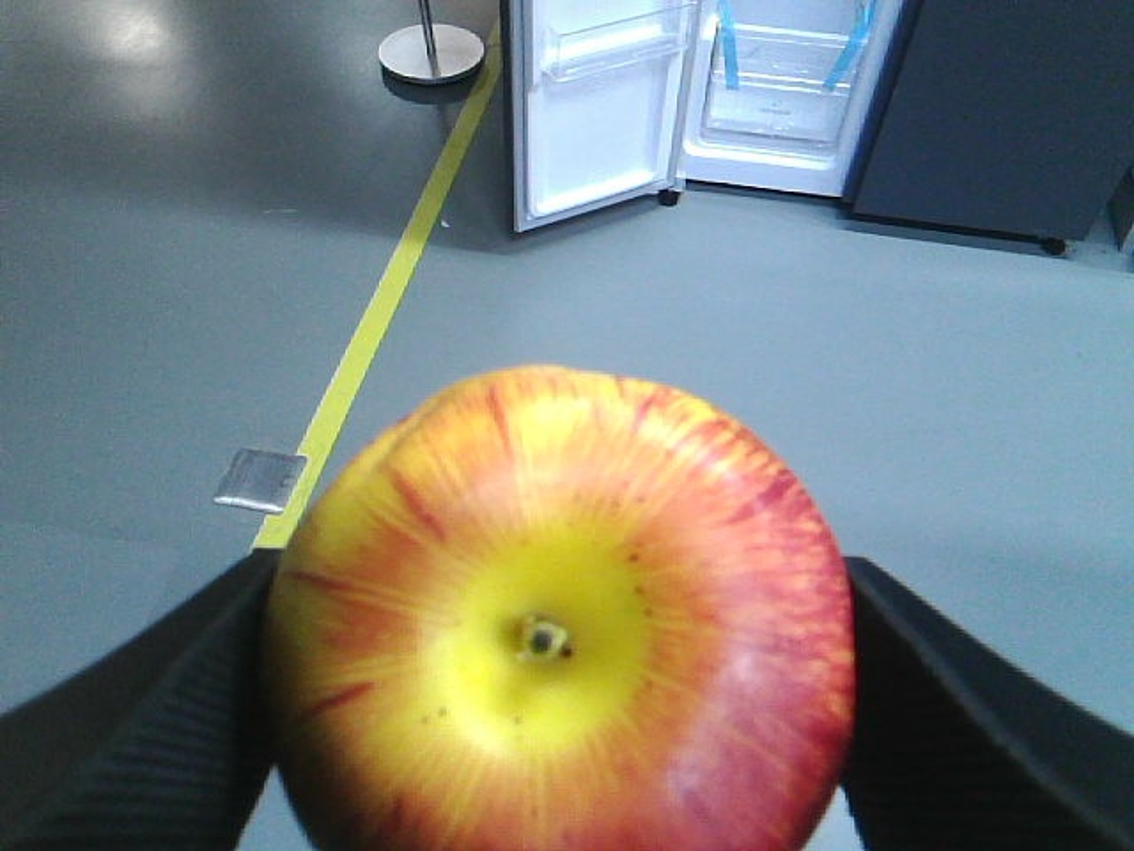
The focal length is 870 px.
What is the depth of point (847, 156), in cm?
186.6
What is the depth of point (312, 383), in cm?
160.1
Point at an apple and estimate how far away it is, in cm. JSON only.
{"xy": [557, 616], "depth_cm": 9.9}
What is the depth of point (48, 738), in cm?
7.7
